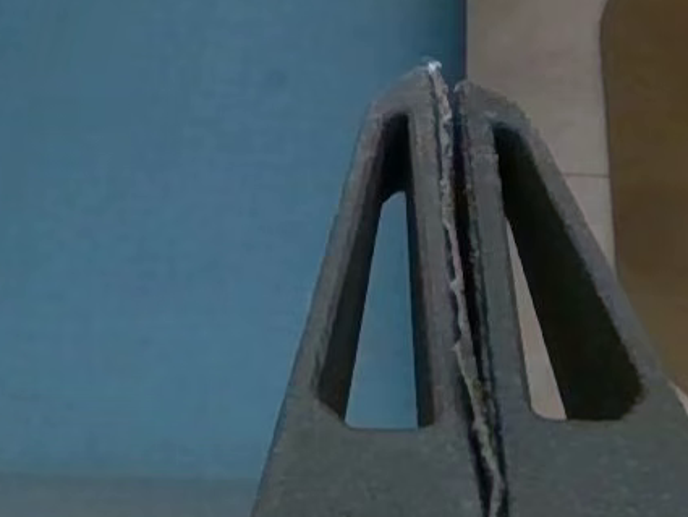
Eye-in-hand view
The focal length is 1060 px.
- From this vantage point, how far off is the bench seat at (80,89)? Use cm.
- roughly 72.0 cm
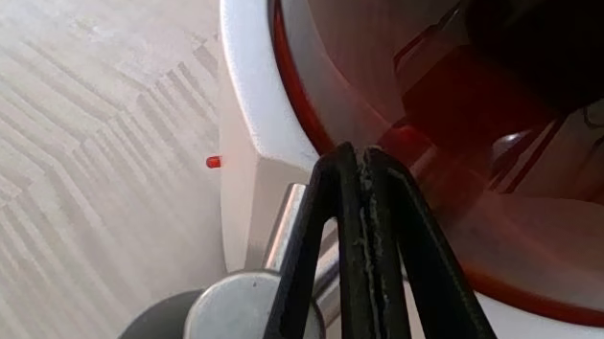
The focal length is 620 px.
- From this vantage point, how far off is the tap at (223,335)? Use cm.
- roughly 10.5 cm
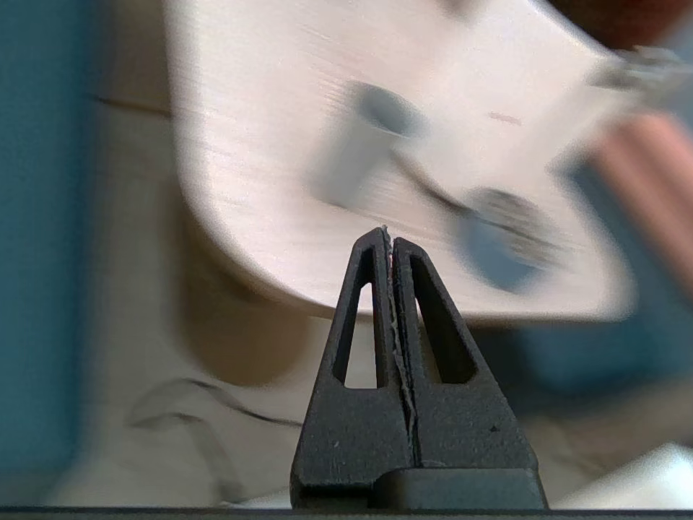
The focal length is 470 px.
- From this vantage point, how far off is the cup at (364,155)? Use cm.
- roughly 47.2 cm
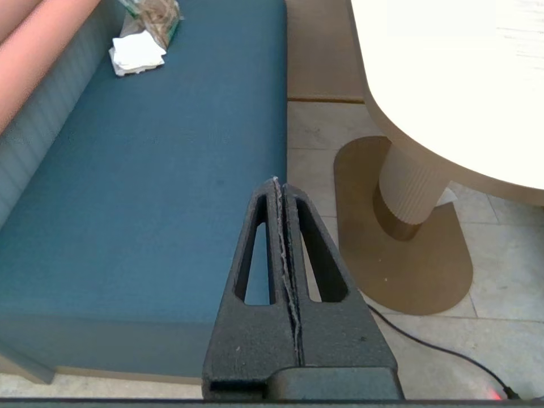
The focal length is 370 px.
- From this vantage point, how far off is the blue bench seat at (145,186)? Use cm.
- roughly 71.2 cm
